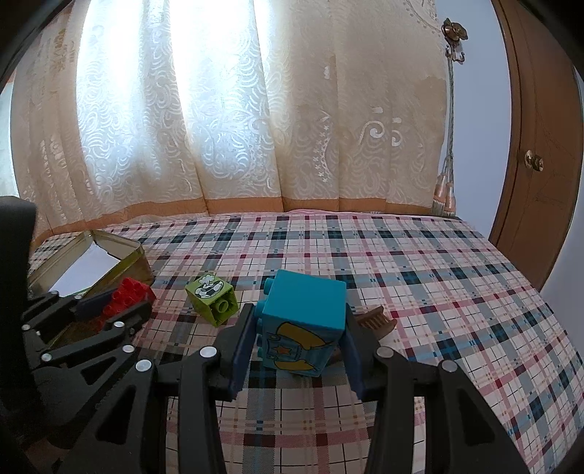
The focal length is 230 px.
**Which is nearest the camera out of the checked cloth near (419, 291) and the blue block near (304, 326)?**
The blue block

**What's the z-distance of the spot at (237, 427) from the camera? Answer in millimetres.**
115mm

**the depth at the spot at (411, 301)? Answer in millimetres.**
214mm

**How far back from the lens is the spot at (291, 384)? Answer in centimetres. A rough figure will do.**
15cm

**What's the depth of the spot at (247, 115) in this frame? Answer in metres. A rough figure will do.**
0.30m

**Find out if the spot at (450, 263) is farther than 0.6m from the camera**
No

